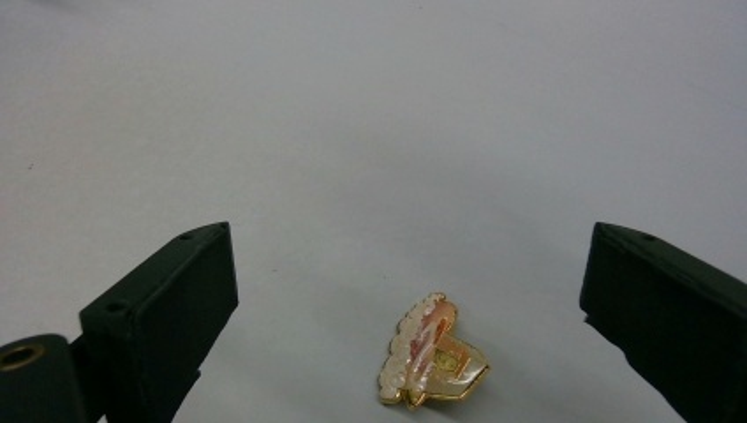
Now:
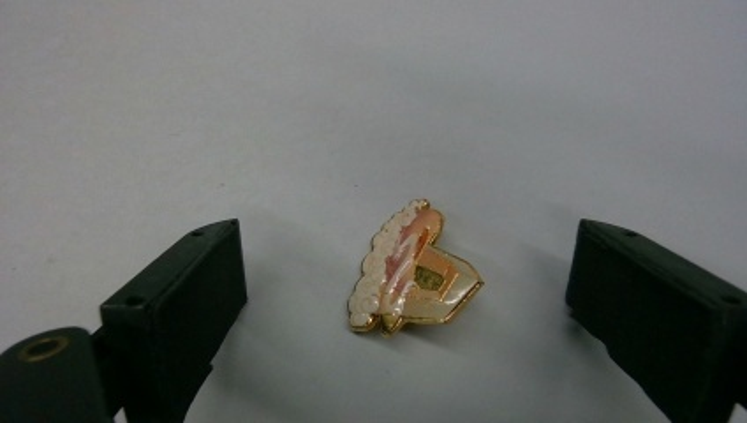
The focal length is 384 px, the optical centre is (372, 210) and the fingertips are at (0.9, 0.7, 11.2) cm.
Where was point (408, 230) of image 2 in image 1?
[428, 318]
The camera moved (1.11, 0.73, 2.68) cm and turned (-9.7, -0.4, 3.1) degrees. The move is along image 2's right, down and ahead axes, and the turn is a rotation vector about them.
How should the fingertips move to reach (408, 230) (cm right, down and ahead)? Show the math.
Same point in image 1: (428, 318)
Lens distortion: small
With the camera's turn undone = (428, 318) rotated by (9.7, 0.4, -3.1) degrees = (433, 247)
Shift in x = 433 - 408 = 25 px
Pixels from centre = 433 - 372 = 61 px
Depth = (focal length * move right - pixels from centre * move ahead) / shift = (384 * 1.11 - 61 * 2.68) / 25 = (426.24 - 163.48) / 25 = 262.76 / 25 = 10.5 cm
Right of the camera = (x - centre x) * depth / focal length = (408 - 372) * 10.5 / 384 = 1.0 cm
Down from the camera = (y - centre y) * depth / focal length = (230 - 210) * 10.5 / 384 = 0.5 cm
From the fingertips = (right, down, depth) - fingertips = (1.0, 0.5, 10.5) - (0.9, 0.7, 11.2) = (0.1, -0.2, -0.7) cm
Between the fingers? yes
